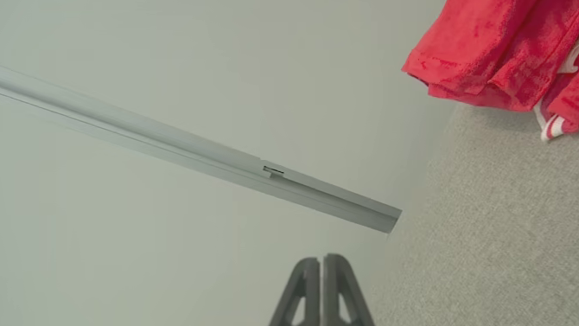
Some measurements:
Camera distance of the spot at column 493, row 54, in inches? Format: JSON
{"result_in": 9.2}
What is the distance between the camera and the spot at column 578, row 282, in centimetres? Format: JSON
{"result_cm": 17.6}
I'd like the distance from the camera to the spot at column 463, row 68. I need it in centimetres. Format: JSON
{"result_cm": 24.3}
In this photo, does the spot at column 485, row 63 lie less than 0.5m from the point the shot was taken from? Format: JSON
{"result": true}
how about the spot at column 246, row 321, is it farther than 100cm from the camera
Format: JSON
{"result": false}
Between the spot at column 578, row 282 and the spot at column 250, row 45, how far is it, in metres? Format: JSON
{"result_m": 0.596}
